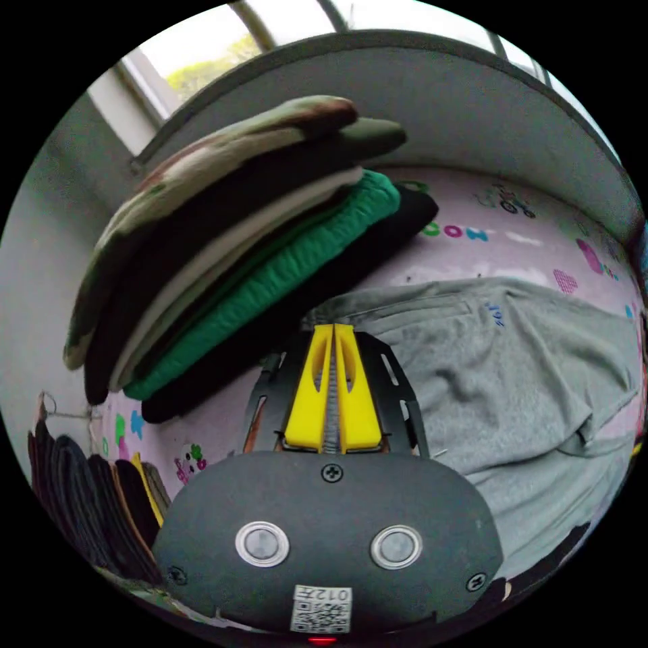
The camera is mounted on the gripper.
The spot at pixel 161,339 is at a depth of 7 inches.
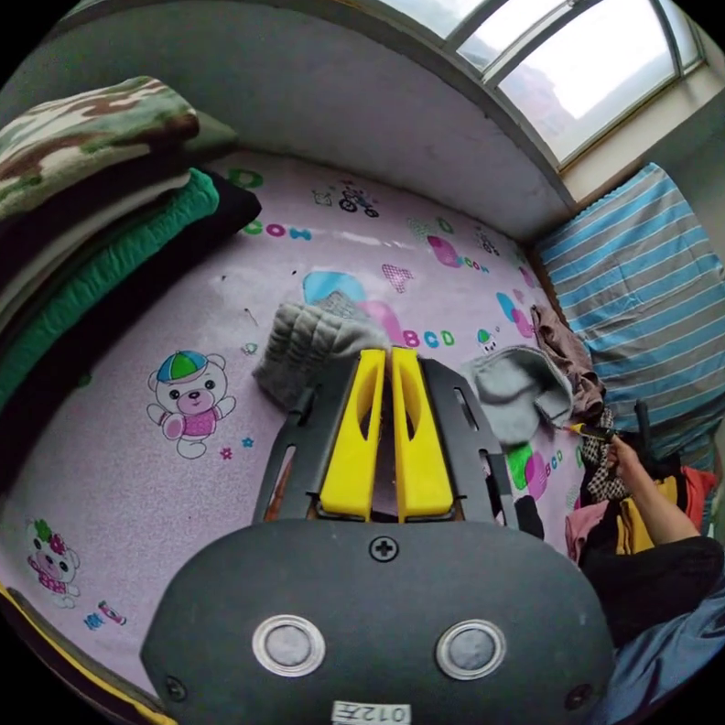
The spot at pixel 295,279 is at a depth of 19 inches.
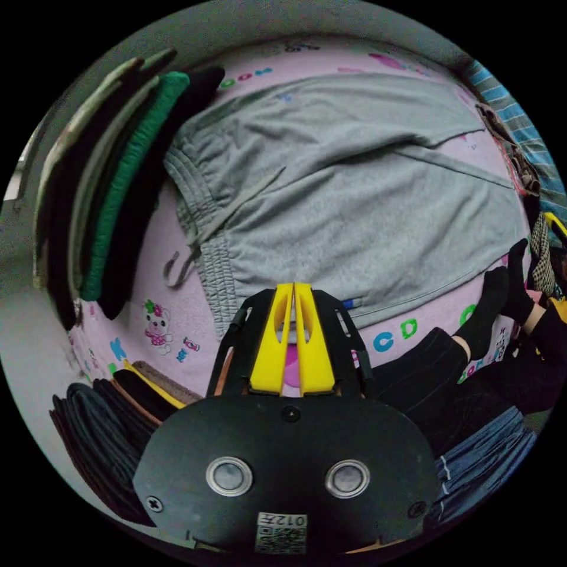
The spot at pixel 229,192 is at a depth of 9 inches.
